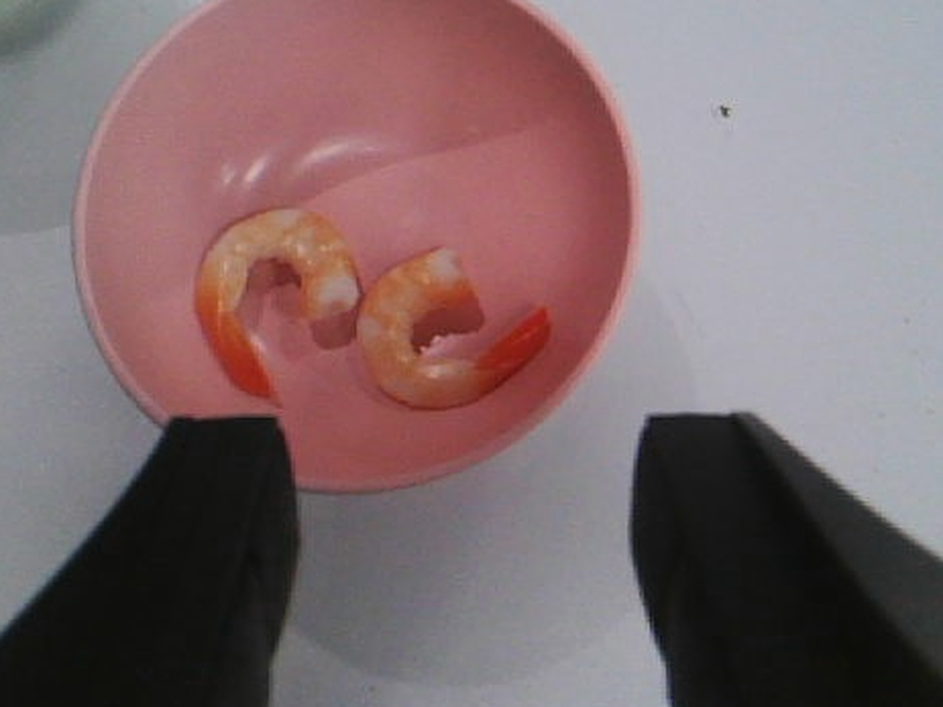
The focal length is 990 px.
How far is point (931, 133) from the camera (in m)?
0.293
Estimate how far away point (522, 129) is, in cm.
27.0
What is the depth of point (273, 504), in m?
0.094
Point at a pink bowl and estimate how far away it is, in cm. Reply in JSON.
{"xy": [394, 96], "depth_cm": 28.4}
